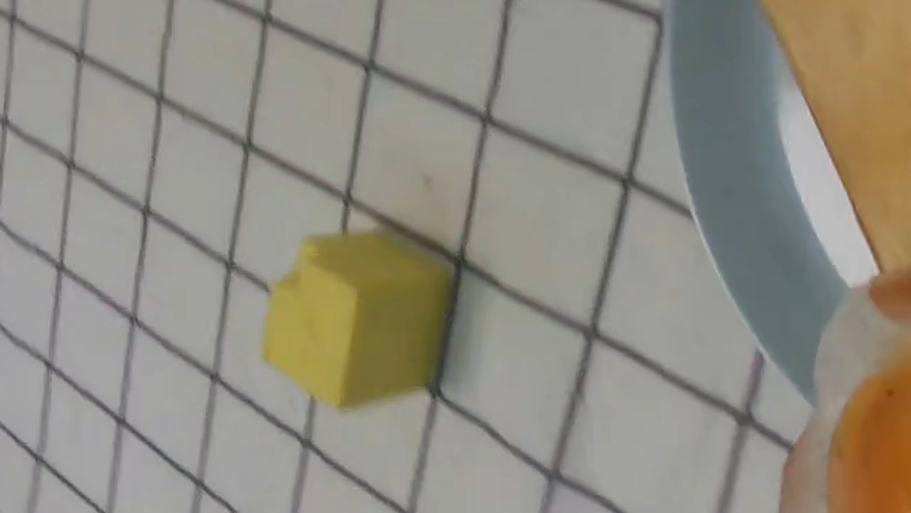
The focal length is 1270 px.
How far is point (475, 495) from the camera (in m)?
0.362
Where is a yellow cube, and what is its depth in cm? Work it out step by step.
Pixel: (356, 311)
Edge pixels: (338, 407), (372, 232)
Apparent span = sqrt((372 - 338)^2 + (407 - 232)^2) = 178 px
Actual span ≈ 5.2 cm
Depth = focal length * actual span / apparent span = 1270 * 5.2 / 178 = 37.1 cm
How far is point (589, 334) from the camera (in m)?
0.331
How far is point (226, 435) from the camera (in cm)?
43.5
